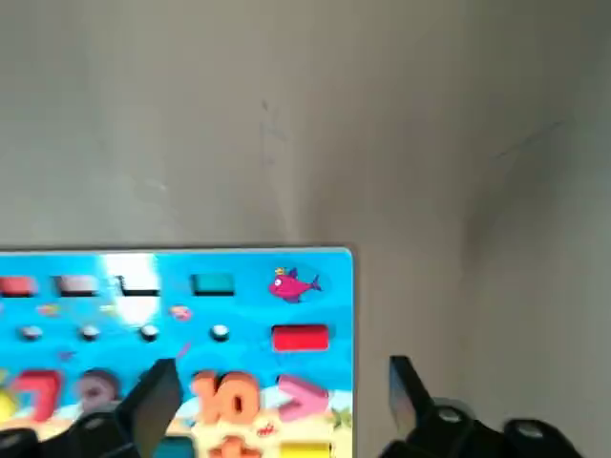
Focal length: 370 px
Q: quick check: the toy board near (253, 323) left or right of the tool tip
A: left
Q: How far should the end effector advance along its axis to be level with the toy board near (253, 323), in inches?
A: 3.0 inches
